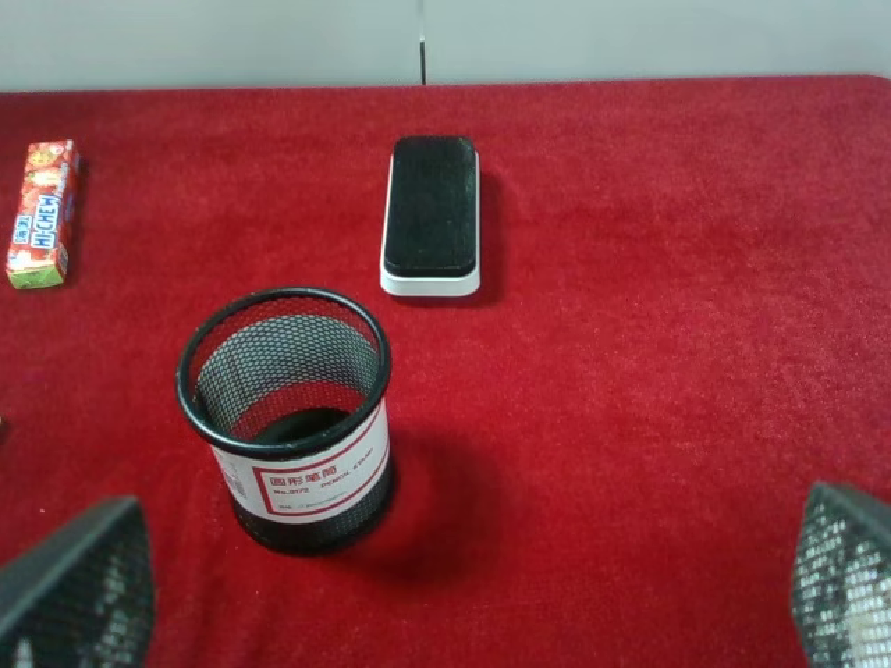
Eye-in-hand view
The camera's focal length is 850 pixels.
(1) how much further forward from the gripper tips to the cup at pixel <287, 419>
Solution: roughly 0.295 m
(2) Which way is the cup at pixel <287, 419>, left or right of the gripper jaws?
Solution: left
